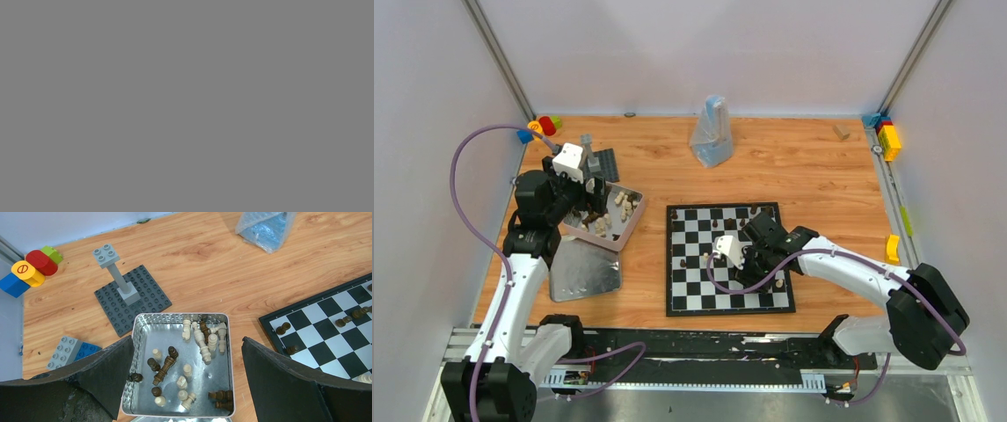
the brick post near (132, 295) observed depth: 0.383 m
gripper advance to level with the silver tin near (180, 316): 0.150 m
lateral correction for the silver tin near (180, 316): Left
